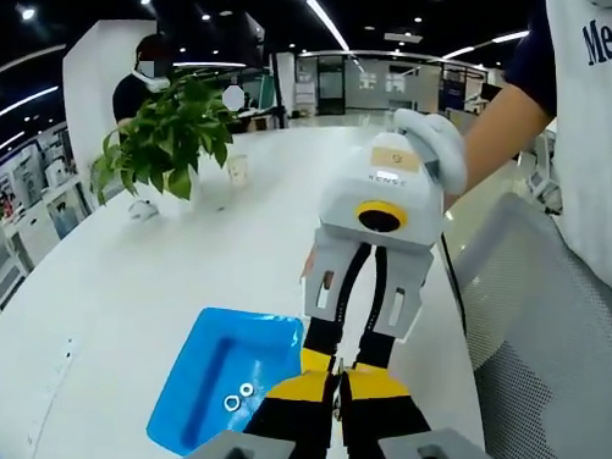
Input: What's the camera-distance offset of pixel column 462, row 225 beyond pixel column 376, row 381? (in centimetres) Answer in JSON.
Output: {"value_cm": 178}
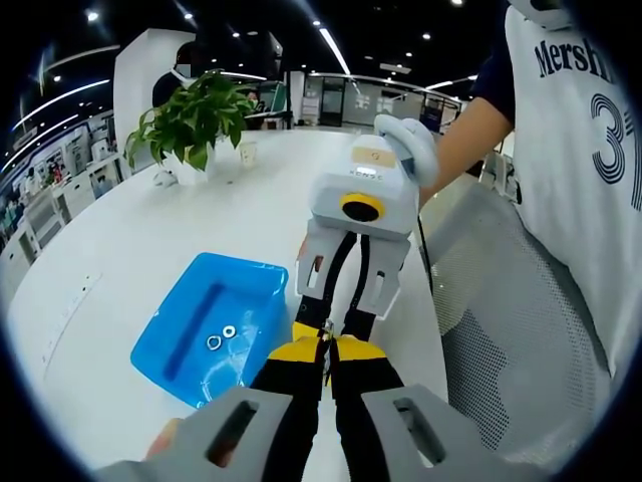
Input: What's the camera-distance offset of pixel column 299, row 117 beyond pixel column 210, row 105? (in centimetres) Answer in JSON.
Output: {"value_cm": 498}
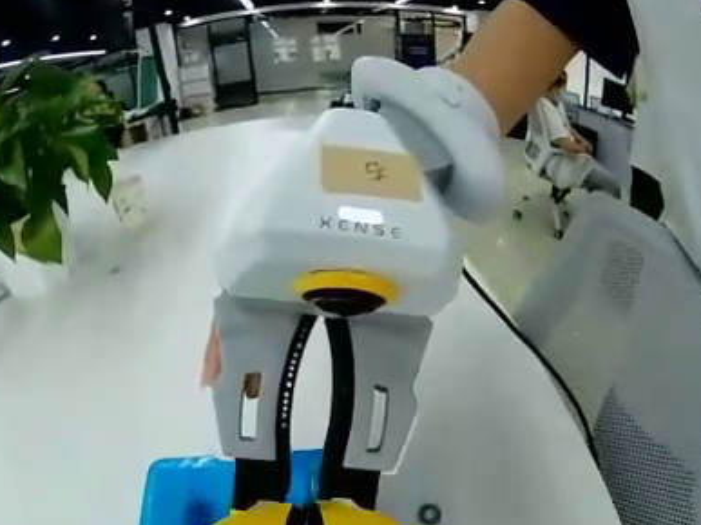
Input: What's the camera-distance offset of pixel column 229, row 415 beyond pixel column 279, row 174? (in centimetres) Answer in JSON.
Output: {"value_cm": 4}
